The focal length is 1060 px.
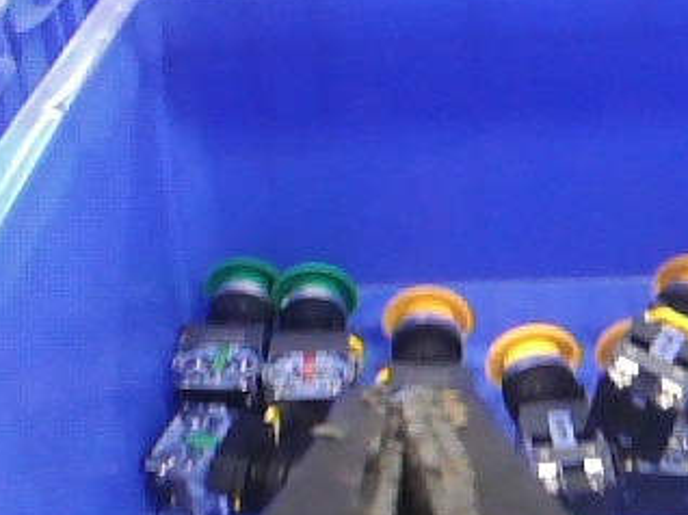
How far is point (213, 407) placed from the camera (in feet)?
1.352

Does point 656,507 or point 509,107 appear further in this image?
point 509,107

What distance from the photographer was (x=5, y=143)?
0.327 m

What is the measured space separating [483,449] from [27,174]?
0.234m

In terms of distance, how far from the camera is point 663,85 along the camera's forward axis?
450mm

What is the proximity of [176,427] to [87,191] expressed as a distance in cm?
10.0

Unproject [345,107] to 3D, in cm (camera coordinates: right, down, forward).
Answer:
(0.0, -6.6, 46.5)

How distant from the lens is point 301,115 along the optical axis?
0.467m

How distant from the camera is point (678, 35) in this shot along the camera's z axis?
1.433ft

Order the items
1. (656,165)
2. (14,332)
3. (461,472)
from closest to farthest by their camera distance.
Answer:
(461,472), (14,332), (656,165)

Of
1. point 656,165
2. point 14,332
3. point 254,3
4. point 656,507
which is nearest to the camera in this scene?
point 14,332

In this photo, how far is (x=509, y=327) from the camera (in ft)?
1.590

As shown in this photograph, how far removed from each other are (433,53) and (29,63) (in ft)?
0.581

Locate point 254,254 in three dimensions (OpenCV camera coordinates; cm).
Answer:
(-4.2, -0.2, 50.1)

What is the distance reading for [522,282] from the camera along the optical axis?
0.510 meters

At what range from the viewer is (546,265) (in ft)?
1.658

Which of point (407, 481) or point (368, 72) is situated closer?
point (407, 481)

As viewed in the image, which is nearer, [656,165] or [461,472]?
[461,472]

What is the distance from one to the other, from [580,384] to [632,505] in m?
0.049

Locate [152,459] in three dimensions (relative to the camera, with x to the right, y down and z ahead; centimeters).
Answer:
(-6.9, 7.3, 39.2)

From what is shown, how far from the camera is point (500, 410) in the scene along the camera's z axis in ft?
1.417

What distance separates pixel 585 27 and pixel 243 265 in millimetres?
180

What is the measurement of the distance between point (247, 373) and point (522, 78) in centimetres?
17.1
